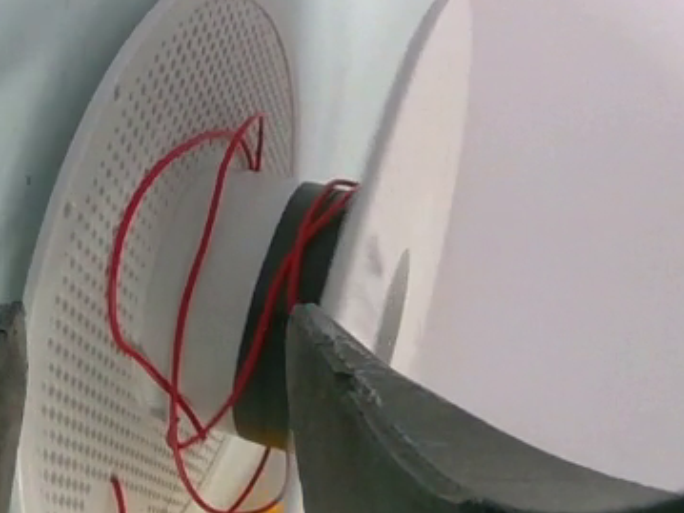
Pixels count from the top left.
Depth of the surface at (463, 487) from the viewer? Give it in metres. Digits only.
0.075

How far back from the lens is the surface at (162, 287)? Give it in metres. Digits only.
0.249

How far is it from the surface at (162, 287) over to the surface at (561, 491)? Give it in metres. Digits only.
0.189

